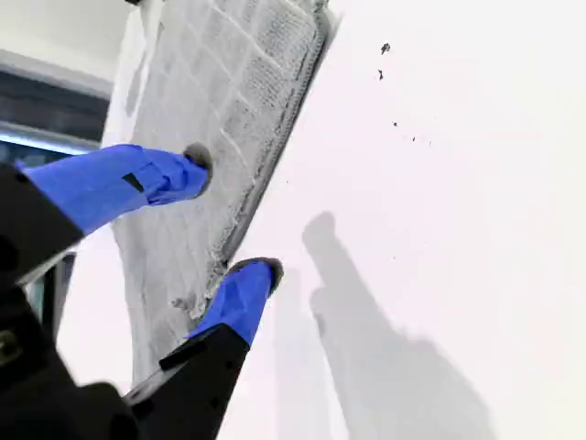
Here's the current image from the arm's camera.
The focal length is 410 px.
From the camera's point of view, which is nearer: the table @ (439,183) or the towel @ (211,102)?
The table
Guess how far the surface at (493,225) is from the lens.
3.7 inches
how far between the towel @ (211,102) and the table @ (439,183)
6.9 inches
